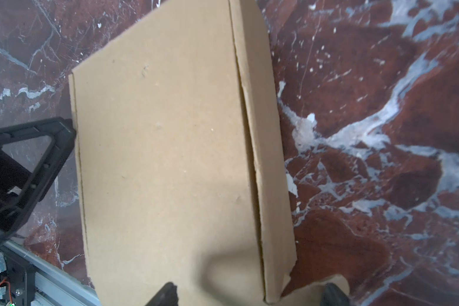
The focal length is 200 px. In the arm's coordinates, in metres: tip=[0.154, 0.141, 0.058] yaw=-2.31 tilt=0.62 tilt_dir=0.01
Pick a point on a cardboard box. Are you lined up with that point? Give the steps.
Cardboard box: pixel (186, 218)
Going straight down, the gripper lands at: (252, 287)
Error right in the image ≈ -0.040 m
Error up in the image ≈ 0.029 m
Image right, in the arm's axes = (cos(yaw), sin(yaw)) = (cos(-2.31), sin(-2.31)) = (-0.674, -0.739)
Image up, in the arm's axes = (-sin(yaw), cos(yaw)) = (0.739, -0.674)
Move = error right × image right + error up × image up = -0.040 × (-0.674, -0.739) + 0.029 × (0.739, -0.674) = (0.048, 0.010) m
New position = tip + move = (0.154, 0.141) + (0.048, 0.010) = (0.202, 0.151) m
Distance to move = √(0.048² + 0.010²) = 0.049 m
Lined up (within 0.02 m)? 0.049 ≥ 0.02, so no
